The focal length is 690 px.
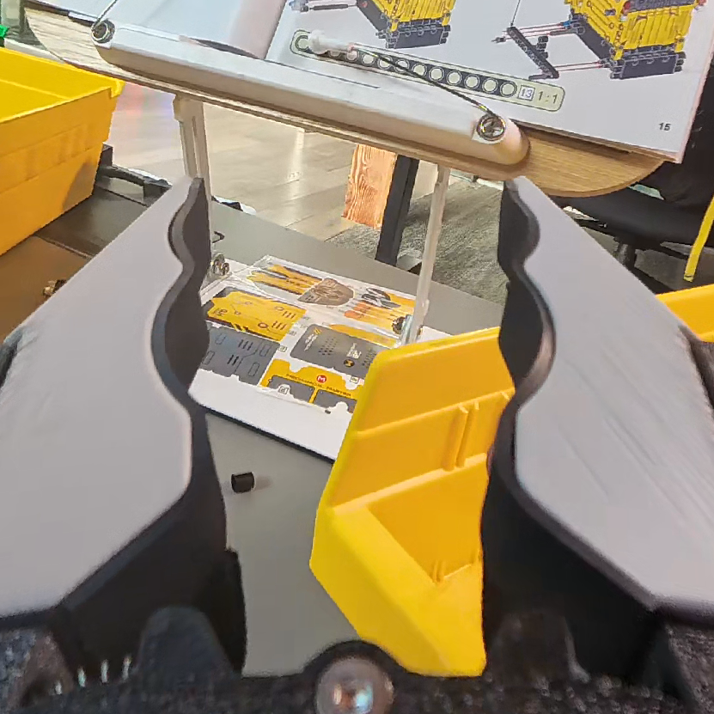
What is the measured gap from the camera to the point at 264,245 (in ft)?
1.85

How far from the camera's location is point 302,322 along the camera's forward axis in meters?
0.42

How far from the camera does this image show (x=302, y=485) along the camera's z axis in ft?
1.05

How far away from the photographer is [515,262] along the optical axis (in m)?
0.12

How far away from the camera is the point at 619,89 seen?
266 mm

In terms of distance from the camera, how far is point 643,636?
6.8cm

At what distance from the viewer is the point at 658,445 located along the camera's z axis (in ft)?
0.26

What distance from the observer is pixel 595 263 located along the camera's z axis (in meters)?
0.10
